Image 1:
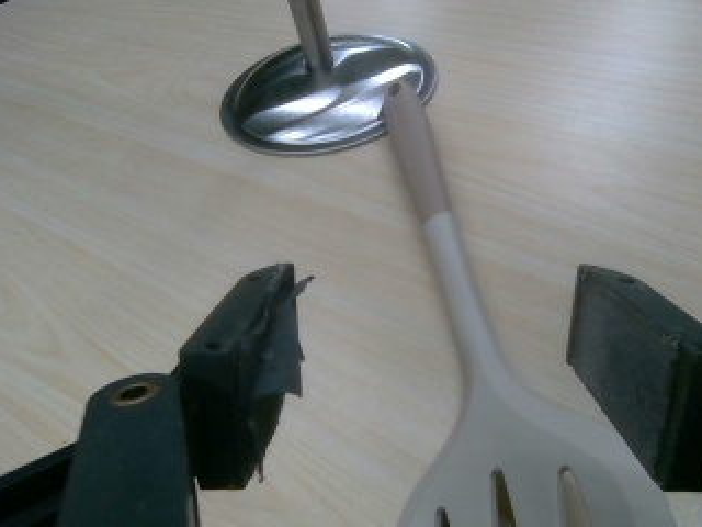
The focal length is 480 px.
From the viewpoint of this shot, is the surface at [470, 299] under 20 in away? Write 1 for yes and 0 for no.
1
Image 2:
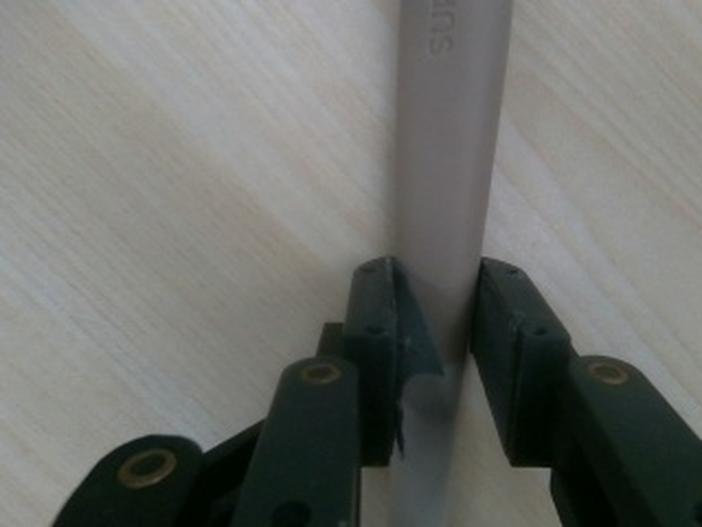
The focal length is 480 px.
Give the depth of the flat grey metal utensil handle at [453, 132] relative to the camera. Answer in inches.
3.3
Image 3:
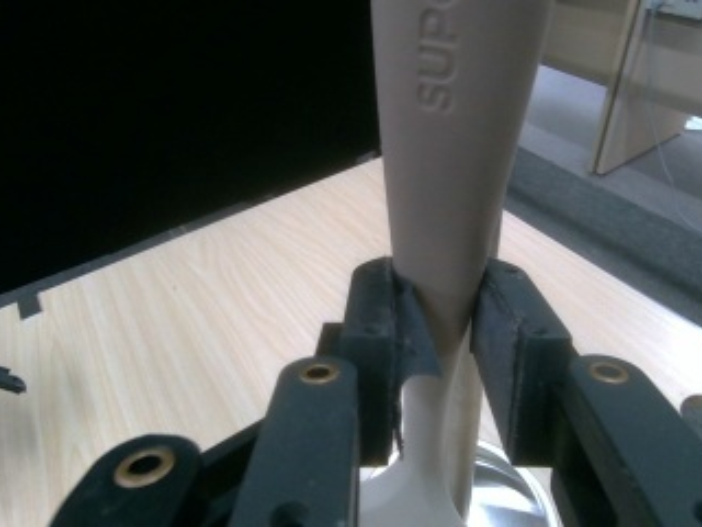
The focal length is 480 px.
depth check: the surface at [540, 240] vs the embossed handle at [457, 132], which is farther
surface at [540, 240]
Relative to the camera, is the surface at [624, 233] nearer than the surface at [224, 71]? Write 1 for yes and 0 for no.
0
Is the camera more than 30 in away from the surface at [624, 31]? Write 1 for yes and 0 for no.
1
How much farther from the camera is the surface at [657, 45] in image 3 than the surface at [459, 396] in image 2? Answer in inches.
53.6
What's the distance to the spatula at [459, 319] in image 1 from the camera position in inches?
7.5
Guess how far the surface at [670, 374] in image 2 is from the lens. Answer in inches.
4.5
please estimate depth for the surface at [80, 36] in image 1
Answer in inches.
18.3
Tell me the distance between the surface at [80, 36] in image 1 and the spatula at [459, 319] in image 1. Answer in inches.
18.4
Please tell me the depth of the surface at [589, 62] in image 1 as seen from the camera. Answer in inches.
11.6
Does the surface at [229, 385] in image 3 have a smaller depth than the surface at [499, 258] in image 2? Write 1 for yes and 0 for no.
0
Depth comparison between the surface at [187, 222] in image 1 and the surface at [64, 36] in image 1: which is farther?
surface at [64, 36] in image 1
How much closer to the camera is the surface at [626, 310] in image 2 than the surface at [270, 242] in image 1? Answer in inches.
5.2
